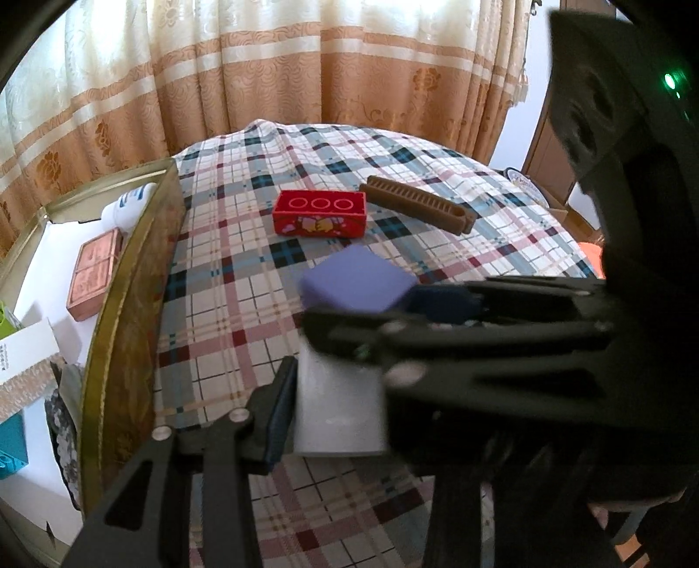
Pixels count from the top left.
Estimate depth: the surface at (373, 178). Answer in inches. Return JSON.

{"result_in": 8.6}

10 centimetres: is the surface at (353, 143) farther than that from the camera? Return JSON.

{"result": true}

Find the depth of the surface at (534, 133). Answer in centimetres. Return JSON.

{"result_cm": 83.9}

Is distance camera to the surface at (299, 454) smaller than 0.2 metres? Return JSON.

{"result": true}

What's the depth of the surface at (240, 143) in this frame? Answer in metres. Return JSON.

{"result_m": 0.282}

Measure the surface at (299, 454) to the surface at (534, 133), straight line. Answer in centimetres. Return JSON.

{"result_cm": 147.4}

